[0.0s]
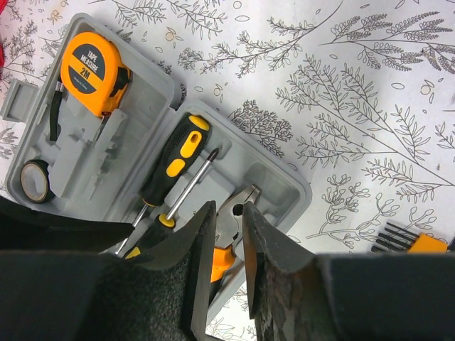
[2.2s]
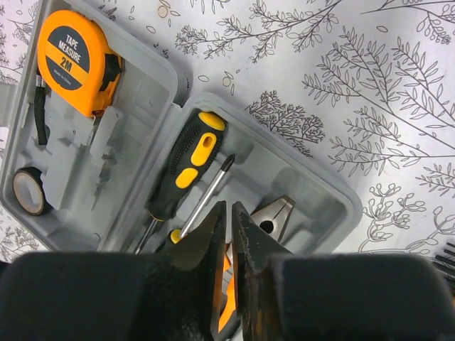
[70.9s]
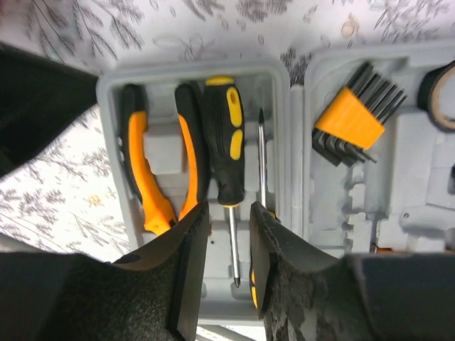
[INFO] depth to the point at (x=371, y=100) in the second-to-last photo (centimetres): 15.3
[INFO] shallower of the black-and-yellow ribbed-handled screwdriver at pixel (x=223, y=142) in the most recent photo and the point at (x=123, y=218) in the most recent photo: black-and-yellow ribbed-handled screwdriver at pixel (x=223, y=142) in the most recent photo
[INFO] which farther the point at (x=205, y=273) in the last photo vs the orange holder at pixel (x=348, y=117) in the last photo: point at (x=205, y=273) in the last photo
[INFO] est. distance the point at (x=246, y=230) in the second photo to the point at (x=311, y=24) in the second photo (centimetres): 12.4
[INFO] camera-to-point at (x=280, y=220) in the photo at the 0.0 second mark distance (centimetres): 20.7
